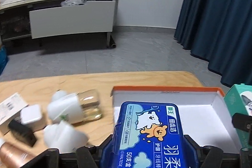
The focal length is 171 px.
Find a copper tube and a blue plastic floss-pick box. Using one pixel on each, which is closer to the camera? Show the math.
Copper tube: at (13, 154), depth ≈ 17.4 cm
Blue plastic floss-pick box: at (150, 138), depth ≈ 13.2 cm
Depths: 13.2 < 17.4
Closer: blue plastic floss-pick box
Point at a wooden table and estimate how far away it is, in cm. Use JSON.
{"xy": [95, 80], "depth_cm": 37.1}
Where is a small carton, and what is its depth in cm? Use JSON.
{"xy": [6, 110], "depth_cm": 22.5}
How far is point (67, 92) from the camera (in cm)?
32.7
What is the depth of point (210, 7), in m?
1.198
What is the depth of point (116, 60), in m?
1.220
